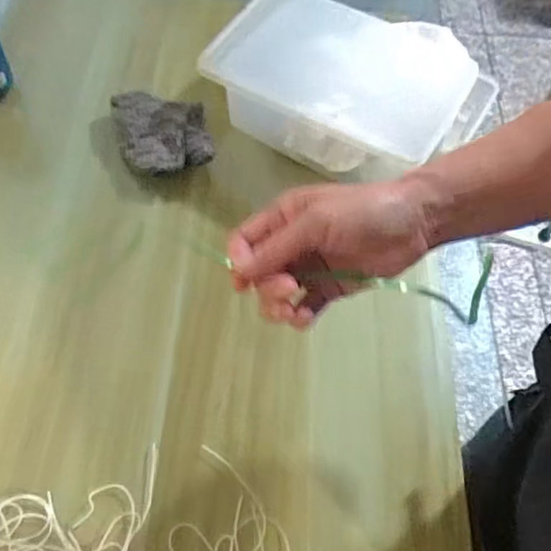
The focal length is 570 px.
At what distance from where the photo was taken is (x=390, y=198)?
34.7 centimetres

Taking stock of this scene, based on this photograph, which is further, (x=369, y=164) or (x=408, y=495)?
(x=369, y=164)

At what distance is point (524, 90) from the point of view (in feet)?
6.37

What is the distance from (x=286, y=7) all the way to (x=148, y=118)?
0.710ft

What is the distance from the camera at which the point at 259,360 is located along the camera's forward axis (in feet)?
1.88

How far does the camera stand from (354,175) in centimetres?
63.1

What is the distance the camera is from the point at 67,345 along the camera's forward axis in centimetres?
61.4

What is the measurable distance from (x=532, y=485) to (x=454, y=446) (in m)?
0.17

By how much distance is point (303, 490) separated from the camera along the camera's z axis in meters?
0.53

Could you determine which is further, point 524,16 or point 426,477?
point 524,16

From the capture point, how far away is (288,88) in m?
0.64

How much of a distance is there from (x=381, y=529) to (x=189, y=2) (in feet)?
2.59

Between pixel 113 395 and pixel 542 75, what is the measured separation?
1.92m

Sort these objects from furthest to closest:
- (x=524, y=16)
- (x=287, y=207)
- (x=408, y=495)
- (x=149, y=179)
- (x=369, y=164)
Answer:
(x=524, y=16), (x=149, y=179), (x=369, y=164), (x=408, y=495), (x=287, y=207)

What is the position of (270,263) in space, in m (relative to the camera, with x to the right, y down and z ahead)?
(-0.004, -0.007, 0.344)

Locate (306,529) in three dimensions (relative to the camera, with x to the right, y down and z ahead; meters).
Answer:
(0.027, 0.224, 0.509)

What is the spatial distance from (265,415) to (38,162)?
54.4 cm

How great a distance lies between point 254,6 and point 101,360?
466mm

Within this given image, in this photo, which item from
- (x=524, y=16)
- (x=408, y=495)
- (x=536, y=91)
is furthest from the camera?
(x=524, y=16)

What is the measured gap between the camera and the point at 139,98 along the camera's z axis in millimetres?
709

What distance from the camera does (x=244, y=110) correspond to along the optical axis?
2.221ft

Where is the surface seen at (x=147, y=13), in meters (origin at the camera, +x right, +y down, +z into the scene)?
(-0.207, -0.423, 0.916)

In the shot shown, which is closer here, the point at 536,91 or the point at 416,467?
the point at 416,467
